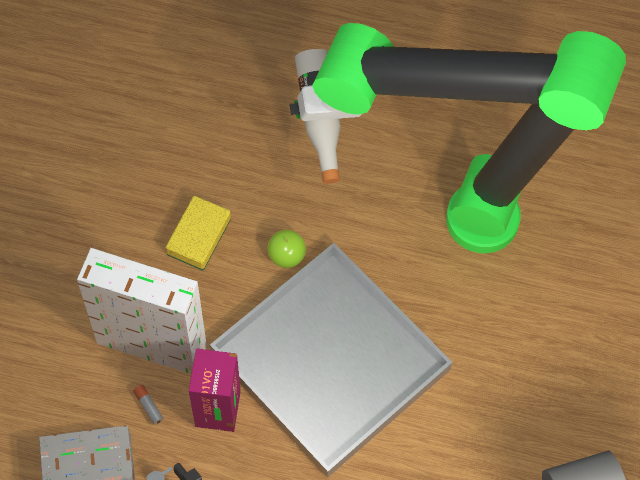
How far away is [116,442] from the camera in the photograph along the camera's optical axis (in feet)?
8.96

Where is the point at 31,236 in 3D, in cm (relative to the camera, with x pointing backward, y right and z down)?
(-294.4, -51.5, -0.6)

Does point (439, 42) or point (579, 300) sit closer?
point (579, 300)

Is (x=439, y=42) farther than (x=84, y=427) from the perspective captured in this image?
Yes

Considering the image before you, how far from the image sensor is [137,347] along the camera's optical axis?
9.207ft

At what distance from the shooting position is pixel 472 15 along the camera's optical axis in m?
3.14

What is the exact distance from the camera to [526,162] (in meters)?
2.63

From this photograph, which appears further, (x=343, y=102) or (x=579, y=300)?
(x=579, y=300)

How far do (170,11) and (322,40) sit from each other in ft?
0.97

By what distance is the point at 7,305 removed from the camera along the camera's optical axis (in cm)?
289.0

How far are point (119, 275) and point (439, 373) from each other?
584 millimetres

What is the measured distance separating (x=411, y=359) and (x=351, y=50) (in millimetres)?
578

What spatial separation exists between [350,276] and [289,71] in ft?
1.42

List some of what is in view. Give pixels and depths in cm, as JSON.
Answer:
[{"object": "box", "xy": [215, 389], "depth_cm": 263.3}, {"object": "tray", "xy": [332, 358], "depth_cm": 285.3}]

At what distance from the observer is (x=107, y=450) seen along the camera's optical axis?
2726 mm

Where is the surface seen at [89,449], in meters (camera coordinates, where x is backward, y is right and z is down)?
(-2.726, -0.381, 0.346)

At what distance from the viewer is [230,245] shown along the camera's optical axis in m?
2.94

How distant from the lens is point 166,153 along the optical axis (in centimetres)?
301.6
